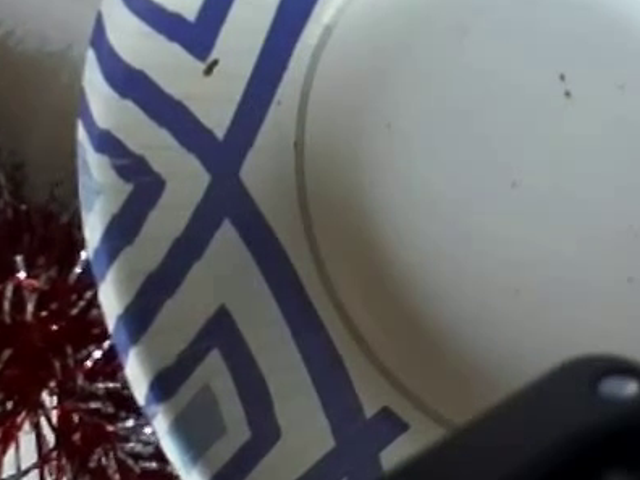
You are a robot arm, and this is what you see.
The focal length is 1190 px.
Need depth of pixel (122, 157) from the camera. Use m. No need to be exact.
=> Approx. 0.21 m.
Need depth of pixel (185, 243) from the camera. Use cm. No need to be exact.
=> Approx. 21 cm.
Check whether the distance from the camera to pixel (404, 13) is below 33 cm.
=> Yes.
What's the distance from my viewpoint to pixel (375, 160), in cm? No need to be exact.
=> Approx. 20 cm.
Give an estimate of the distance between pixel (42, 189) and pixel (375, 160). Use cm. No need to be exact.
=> Approx. 11 cm.
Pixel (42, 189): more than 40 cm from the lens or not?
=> No.
